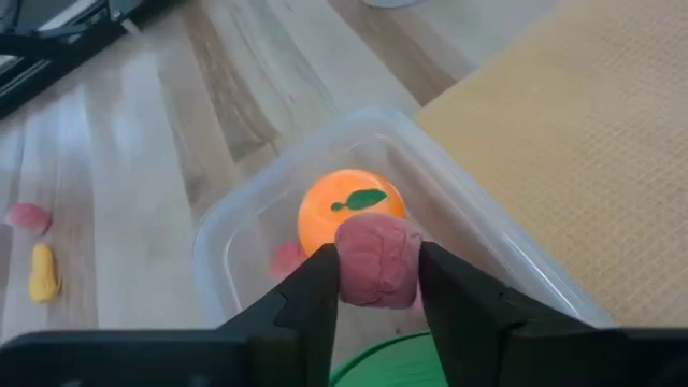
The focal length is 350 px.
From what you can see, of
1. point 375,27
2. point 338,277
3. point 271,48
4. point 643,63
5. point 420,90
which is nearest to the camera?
point 338,277

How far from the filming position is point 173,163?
28.2cm

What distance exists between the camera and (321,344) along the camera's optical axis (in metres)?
0.075

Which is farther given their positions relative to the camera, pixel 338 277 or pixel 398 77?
pixel 398 77

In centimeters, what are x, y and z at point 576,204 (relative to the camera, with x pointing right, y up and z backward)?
(9.1, -0.3, -13.6)

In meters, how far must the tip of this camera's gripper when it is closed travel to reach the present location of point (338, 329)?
0.087

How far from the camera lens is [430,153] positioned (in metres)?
0.148

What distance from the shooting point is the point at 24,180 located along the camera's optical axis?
351 mm

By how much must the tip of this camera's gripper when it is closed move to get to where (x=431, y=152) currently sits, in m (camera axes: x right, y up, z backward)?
(0.026, 0.037, -0.039)

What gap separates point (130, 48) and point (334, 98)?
29.5 cm

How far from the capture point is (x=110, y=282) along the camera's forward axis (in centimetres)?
25.0

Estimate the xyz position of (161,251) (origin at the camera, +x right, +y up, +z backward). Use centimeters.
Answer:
(-13.0, -3.9, -24.6)

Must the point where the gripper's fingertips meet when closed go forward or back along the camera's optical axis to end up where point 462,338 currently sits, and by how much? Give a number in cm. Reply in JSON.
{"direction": "back", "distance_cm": 3.5}

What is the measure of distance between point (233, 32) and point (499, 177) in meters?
0.294

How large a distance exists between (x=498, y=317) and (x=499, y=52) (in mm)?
192

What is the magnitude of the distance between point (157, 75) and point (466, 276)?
1.233ft

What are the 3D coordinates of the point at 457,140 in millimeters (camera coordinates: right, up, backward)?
(58, 29, -182)

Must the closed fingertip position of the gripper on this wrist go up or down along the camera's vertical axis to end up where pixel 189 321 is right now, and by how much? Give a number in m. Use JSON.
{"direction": "down", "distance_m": 0.059}

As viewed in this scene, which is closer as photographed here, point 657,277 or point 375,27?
point 657,277

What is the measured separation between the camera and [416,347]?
132 mm

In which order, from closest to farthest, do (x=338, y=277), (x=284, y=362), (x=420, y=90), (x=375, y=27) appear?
(x=284, y=362), (x=338, y=277), (x=420, y=90), (x=375, y=27)

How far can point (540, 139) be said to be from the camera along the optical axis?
0.163 m

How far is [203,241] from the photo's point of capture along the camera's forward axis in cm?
16.8

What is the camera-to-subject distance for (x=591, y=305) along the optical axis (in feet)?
0.342

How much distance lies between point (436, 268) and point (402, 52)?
204 millimetres

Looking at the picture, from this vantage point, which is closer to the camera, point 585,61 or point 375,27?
point 585,61

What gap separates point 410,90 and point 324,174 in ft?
0.315
